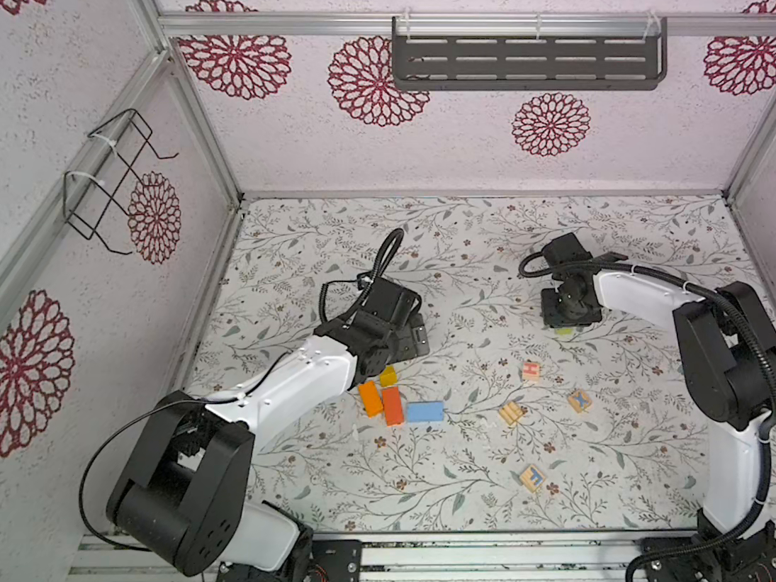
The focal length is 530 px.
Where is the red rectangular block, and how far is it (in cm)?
(390, 397), 92.1 cm
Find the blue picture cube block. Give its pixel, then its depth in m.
(533, 478), 0.824 m
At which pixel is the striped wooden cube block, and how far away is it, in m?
(511, 412), 0.894 m
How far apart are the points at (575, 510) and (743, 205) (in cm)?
84.8
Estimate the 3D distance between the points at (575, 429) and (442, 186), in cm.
63.9
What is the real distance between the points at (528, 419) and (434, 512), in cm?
21.2
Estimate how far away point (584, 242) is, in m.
1.149
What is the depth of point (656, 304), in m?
0.629
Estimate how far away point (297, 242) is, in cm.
115.1
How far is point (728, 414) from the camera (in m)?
0.540
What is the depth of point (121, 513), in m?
0.443
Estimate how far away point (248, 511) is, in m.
0.536
